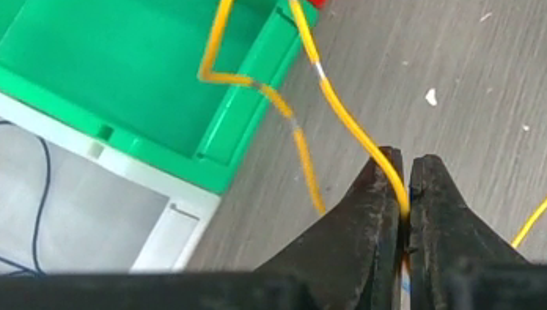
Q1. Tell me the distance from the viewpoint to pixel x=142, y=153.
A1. Estimated at 358 mm.

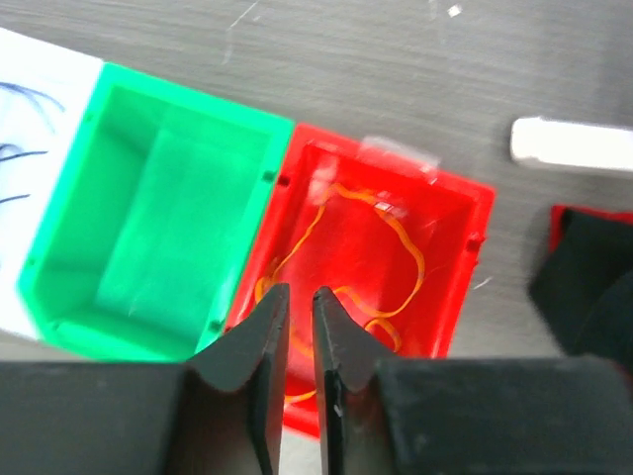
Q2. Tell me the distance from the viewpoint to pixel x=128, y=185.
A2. Estimated at 304 mm.

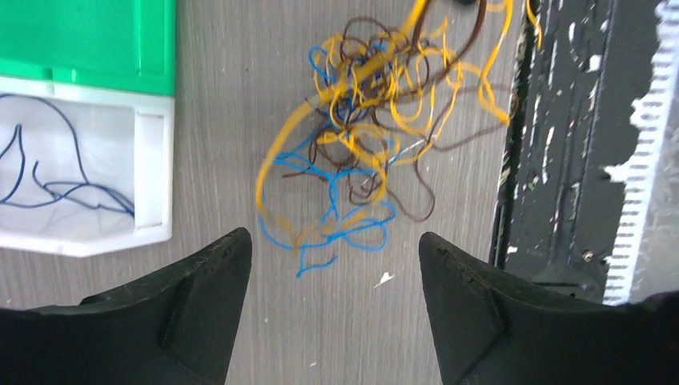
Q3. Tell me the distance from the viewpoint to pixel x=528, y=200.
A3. Estimated at 322 mm.

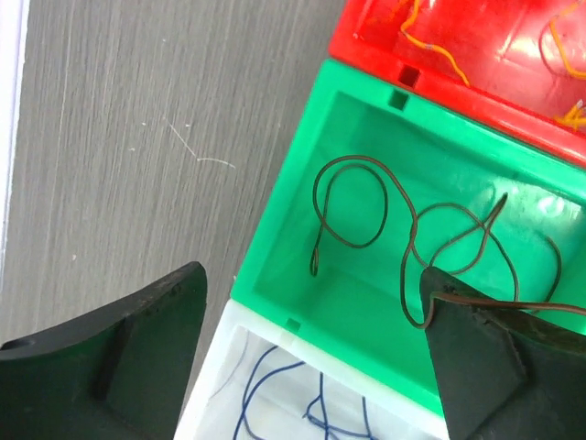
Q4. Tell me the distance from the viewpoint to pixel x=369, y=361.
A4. Estimated at 180 mm.

